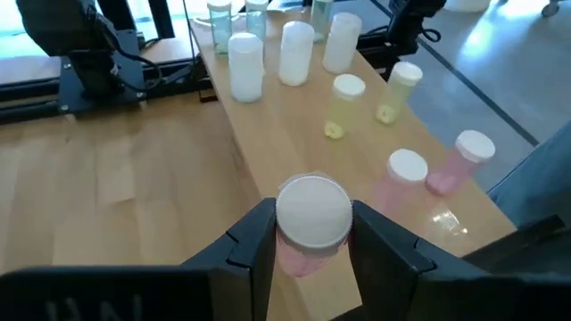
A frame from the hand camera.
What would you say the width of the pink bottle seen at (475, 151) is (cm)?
About 2.5 centimeters, judging by the image.
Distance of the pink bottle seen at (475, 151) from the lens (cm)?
It's roughly 21.2 centimeters from the lens.
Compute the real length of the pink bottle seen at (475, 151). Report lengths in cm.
About 6.5 centimeters.
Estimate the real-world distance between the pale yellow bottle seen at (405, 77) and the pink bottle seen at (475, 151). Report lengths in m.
That's roughly 0.090 meters.
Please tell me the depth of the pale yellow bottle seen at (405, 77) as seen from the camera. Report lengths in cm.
It's about 26.0 centimeters away.
